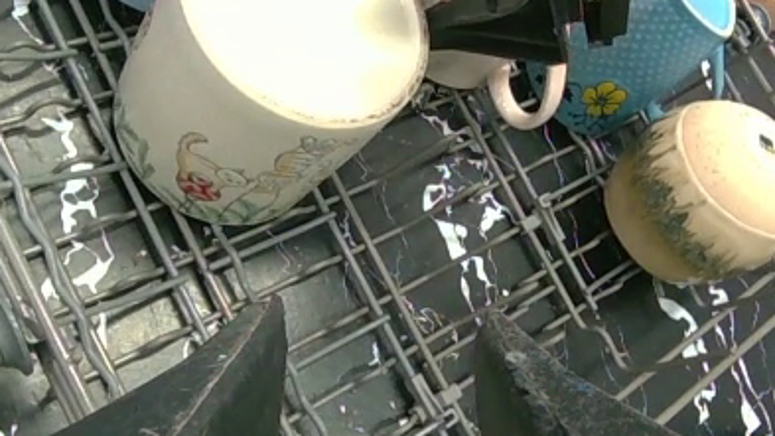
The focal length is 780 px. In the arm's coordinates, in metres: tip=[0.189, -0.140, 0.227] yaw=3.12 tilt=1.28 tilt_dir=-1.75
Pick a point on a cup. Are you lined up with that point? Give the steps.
Cup: pixel (279, 48)
Where the gripper would land if lowered vertically: (143, 426)
Gap right in the picture ≈ 0.006 m
Gap up in the picture ≈ 0.116 m
Picture right, in the arm's axes = (cos(yaw), sin(yaw)) = (cos(3.12), sin(3.12)) = (-1.000, 0.022)
Picture up, in the arm's axes = (-sin(yaw), cos(yaw)) = (-0.022, -1.000)
Move = gap right · picture right + gap up · picture up = 0.006 · (-1.000, 0.022) + 0.116 · (-0.022, -1.000) = (-0.009, -0.116) m
Target = tip + move = (0.189, -0.140) + (-0.009, -0.116) = (0.180, -0.256) m
Length of the move = √((-0.009)² + (-0.116)²) = 0.116 m
Lined up (within 0.02 m)? 0.116 ≥ 0.02, so no
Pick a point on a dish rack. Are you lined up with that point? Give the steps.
Dish rack: pixel (464, 216)
Where the gripper would land if lowered vertically: (143, 426)
Gap right in the picture ≈ 0.163 m
Gap up in the picture ≈ 0.126 m
Picture right, in the arm's axes = (cos(yaw), sin(yaw)) = (cos(3.12), sin(3.12)) = (-1.000, 0.022)
Picture up, in the arm's axes = (-sin(yaw), cos(yaw)) = (-0.022, -1.000)
Move = gap right · picture right + gap up · picture up = 0.163 · (-1.000, 0.022) + 0.126 · (-0.022, -1.000) = (-0.166, -0.122) m
Target = tip + move = (0.189, -0.140) + (-0.166, -0.122) = (0.023, -0.262) m
Length of the move = √((-0.166)² + (-0.122)²) = 0.206 m
Lined up (within 0.02 m)? 0.206 ≥ 0.02, so no
